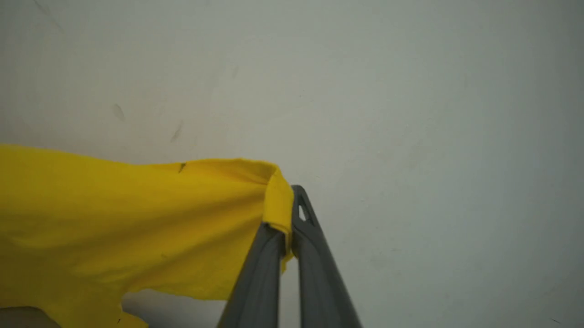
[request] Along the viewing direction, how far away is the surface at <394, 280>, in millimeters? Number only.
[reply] 298
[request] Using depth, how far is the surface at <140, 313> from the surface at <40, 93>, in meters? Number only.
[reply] 0.332
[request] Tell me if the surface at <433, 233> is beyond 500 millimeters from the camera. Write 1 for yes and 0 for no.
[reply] 0
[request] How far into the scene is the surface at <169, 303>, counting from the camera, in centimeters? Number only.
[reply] 33.3
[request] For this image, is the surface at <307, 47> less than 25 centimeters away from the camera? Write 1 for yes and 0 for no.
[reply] 1
